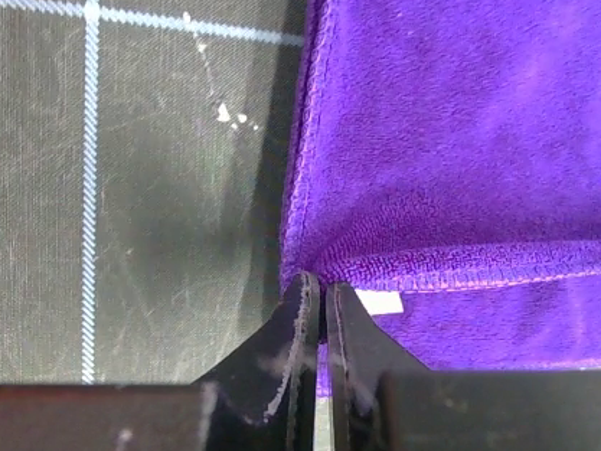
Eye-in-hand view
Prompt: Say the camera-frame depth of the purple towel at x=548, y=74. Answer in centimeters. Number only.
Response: 19.5

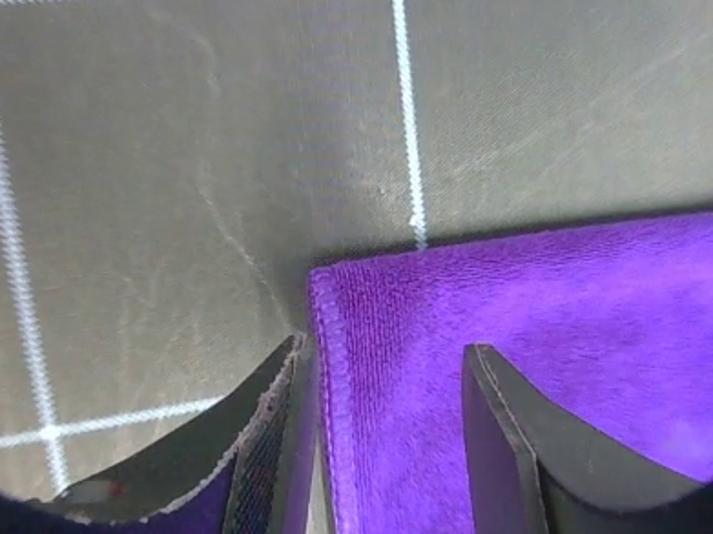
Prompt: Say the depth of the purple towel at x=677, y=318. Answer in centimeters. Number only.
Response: 22.1

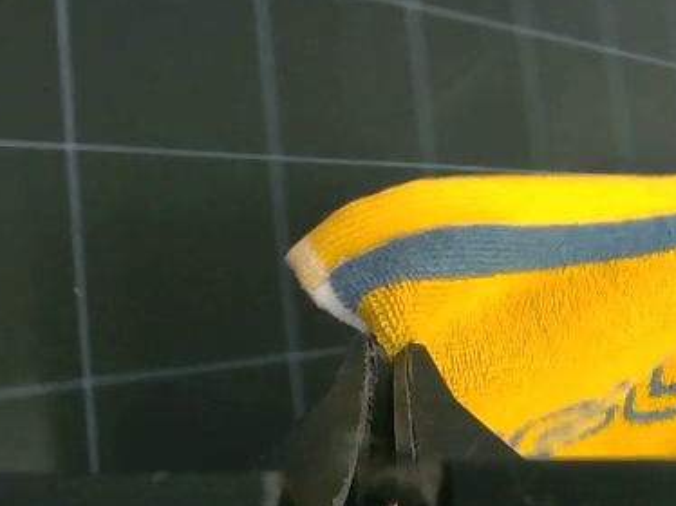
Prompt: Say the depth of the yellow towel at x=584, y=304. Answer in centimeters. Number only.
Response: 17.9

